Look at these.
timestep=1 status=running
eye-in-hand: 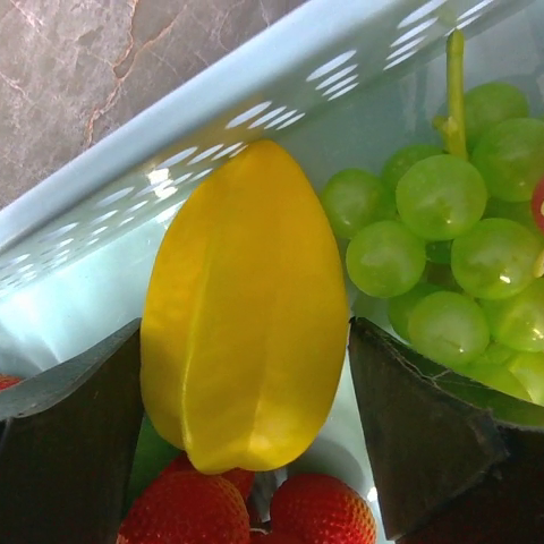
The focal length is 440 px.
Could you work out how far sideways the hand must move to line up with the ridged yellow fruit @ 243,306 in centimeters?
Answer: Estimate: 0.1 cm to the left.
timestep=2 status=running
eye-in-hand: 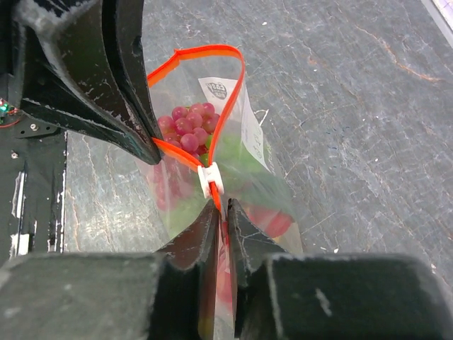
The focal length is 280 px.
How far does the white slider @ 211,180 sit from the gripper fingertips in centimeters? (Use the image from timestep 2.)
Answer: About 2.3 cm straight-line.
